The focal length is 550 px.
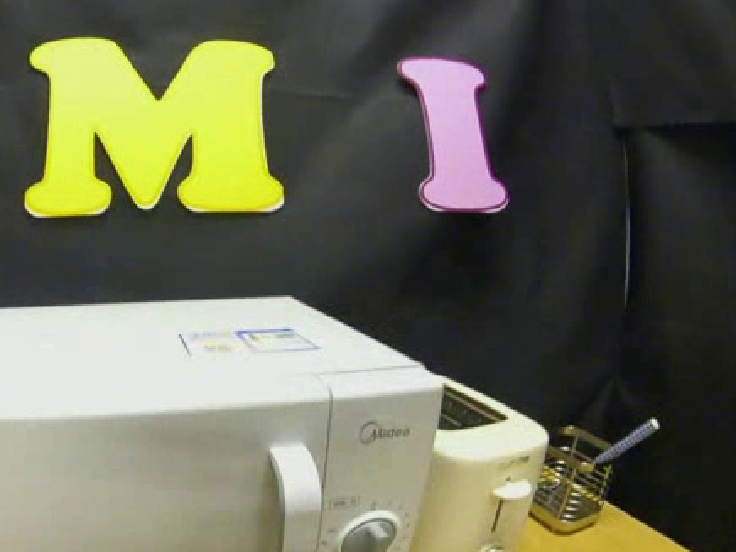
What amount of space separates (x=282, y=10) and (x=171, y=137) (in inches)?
11.59

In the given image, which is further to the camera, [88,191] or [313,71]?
[313,71]

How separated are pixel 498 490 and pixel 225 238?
477mm

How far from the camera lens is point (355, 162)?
753 millimetres

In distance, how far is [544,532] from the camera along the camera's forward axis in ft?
1.619

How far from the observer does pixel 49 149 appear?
22.17 inches

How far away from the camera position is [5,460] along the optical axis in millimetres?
188

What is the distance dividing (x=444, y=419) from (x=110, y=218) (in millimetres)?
467

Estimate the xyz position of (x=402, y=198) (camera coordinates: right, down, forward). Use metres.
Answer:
(0.054, -0.127, 0.777)

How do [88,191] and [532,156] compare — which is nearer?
[88,191]

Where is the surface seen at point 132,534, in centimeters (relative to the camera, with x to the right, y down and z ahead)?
(-11.1, 14.7, 22.1)

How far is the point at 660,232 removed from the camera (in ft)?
3.028

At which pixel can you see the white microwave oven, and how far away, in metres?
(81,487), 0.206 metres

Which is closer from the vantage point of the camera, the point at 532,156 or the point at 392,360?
the point at 392,360

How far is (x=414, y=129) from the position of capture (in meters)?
0.791

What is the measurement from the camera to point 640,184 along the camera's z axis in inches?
37.75

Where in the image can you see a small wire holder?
[571, 478]

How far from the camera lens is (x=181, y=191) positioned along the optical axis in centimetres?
64.7

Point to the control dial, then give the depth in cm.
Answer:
[368,541], 27.9 cm

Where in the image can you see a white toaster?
(478,487)

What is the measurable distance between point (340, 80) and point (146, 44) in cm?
28.1
